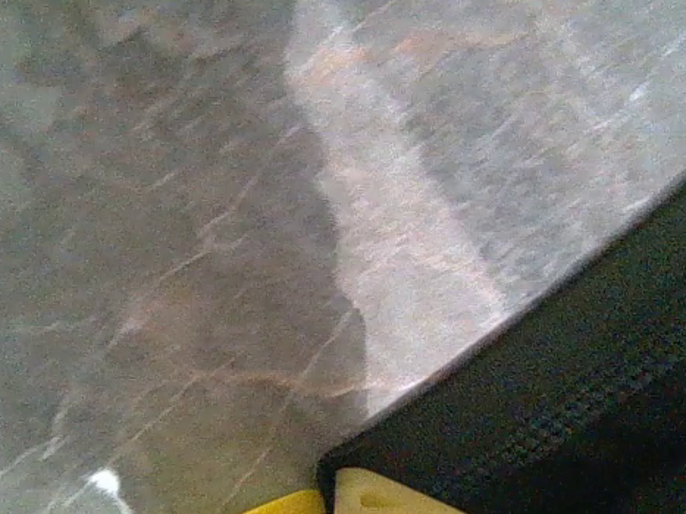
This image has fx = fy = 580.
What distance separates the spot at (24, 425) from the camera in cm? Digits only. 7.4
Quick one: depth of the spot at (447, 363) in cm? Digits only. 9.0
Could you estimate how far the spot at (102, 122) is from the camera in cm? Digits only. 6.6
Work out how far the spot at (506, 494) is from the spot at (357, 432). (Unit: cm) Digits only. 3.0
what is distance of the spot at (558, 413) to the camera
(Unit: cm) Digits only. 9.6
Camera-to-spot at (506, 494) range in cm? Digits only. 9.8
